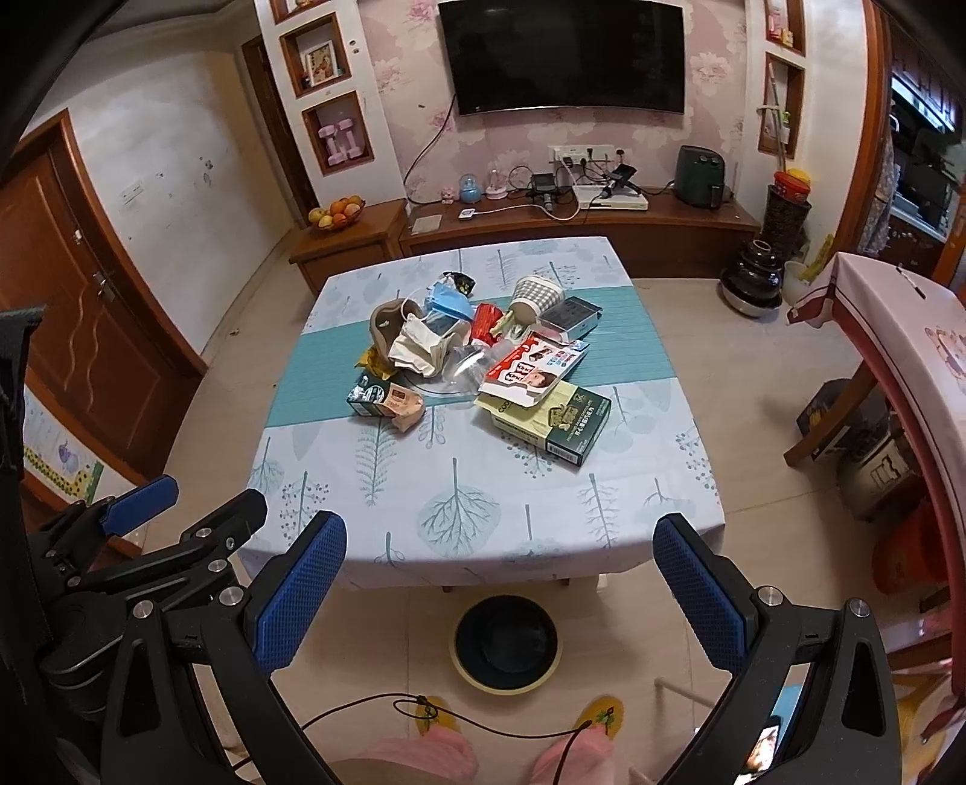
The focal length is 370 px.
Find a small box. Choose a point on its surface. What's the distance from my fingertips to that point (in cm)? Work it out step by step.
Where the fingertips would meet: at (499, 518), depth ~ 12.9 cm
Small box: at (565, 322), depth ~ 56.3 cm
Ahead = object depth - fingertip depth = 56.3 - 12.9 = 43.4 cm
Right of the fingertips ~ 10.7 cm
Down from the fingertips ~ -18.1 cm
Distance = sqrt(ahead**2 + right**2 + down**2) = sqrt(43.4**2 + 10.7**2 + (-18.1)**2) = 48.2 cm
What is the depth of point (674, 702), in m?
0.70
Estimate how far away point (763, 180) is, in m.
1.36
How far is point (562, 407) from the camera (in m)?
0.47
